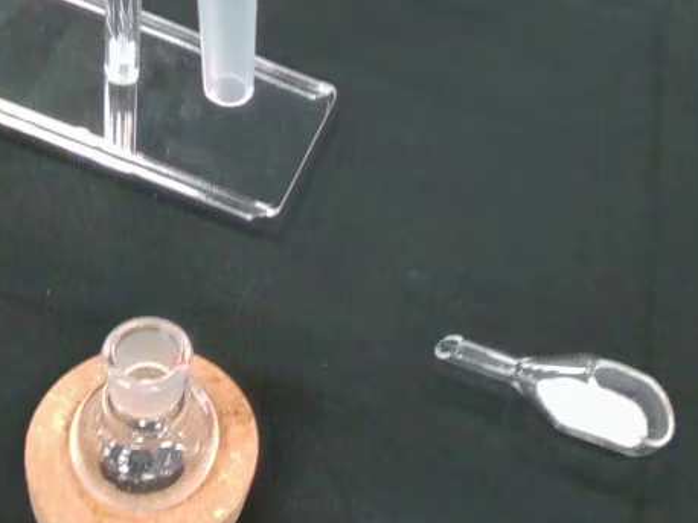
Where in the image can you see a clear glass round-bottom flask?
(142,404)

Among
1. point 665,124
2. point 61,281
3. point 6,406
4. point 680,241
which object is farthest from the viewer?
point 665,124

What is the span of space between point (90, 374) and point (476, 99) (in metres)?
0.276

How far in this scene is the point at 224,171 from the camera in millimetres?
448

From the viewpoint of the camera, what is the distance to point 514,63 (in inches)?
21.48

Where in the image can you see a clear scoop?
(566, 388)

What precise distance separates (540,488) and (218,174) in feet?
0.673

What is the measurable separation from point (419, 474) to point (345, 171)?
16.1 centimetres

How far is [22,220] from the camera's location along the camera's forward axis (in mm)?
410

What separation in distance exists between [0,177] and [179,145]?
0.081 meters

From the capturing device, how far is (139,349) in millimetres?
285

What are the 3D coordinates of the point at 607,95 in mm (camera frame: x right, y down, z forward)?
(153, -99, 547)

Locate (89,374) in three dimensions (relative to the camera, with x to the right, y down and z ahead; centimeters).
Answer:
(-9.3, 4.1, 34.1)

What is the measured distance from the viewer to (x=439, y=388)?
40.6 cm

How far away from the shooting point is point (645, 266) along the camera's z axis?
1.558 ft

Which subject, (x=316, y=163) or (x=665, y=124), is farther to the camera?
(x=665, y=124)

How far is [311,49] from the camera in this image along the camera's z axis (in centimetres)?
51.4

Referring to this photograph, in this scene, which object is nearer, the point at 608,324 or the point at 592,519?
the point at 592,519

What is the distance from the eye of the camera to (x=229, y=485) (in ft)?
1.084
